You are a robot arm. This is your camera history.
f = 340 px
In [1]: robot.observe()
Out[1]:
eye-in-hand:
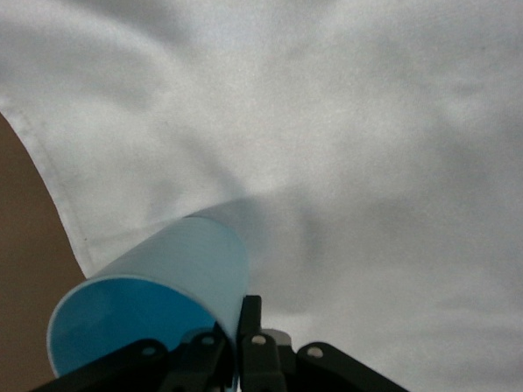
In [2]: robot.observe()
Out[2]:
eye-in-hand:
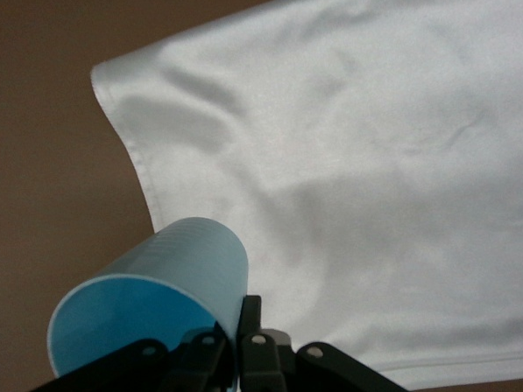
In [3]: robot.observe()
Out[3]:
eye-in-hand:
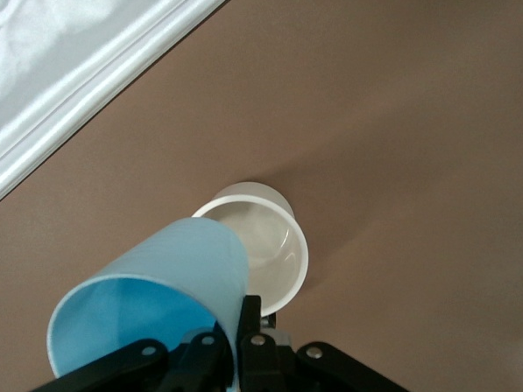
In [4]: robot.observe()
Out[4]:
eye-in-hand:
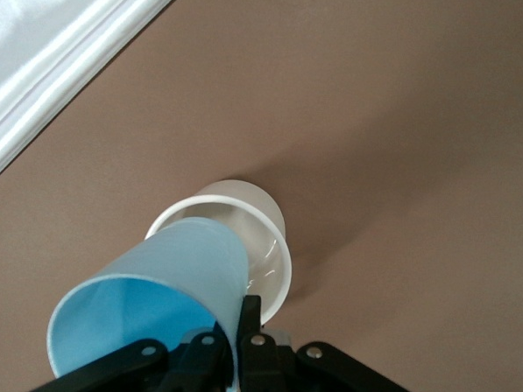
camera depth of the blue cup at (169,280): 4.6 inches
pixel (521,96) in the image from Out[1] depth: 6.4 inches
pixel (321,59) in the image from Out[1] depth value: 6.5 inches
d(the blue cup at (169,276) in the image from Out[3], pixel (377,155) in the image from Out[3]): 9.6 inches
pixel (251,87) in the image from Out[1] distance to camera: 6.8 inches
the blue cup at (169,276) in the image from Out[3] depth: 4.6 inches
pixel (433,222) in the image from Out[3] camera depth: 12.5 inches
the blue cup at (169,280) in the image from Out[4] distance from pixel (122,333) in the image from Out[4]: 2.7 inches
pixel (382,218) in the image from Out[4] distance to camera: 11.0 inches
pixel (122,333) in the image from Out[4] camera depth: 6.3 inches
